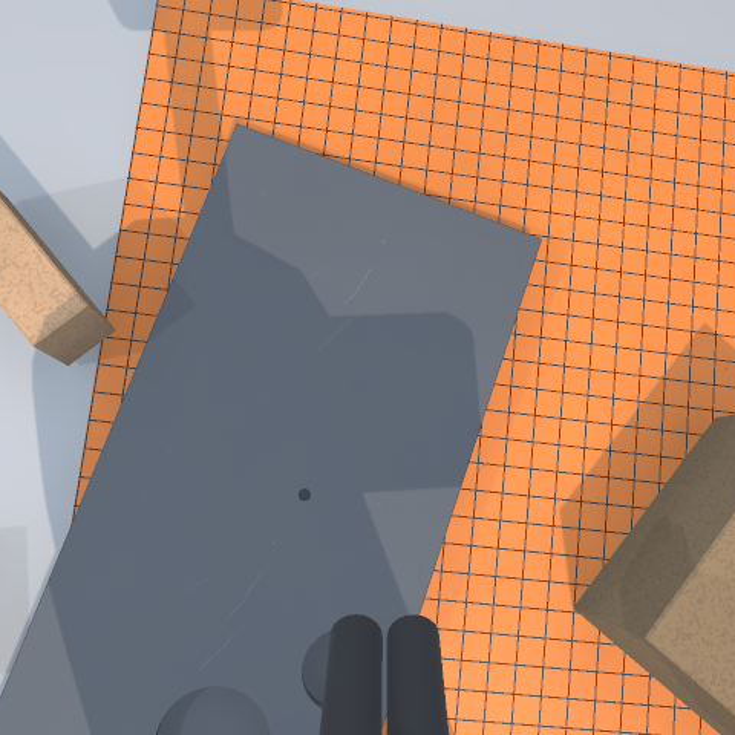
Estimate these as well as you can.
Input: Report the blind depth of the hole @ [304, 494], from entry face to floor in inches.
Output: About 0.3 inches
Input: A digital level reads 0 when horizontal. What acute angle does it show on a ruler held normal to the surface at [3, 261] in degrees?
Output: About 90 deg
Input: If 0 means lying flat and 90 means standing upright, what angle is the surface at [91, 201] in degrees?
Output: About 0 deg
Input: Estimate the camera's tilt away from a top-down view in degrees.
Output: About 10 deg
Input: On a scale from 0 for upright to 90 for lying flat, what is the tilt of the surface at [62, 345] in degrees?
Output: About 0 deg
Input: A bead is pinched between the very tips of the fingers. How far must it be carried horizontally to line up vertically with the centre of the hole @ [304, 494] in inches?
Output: About 1.5 inches
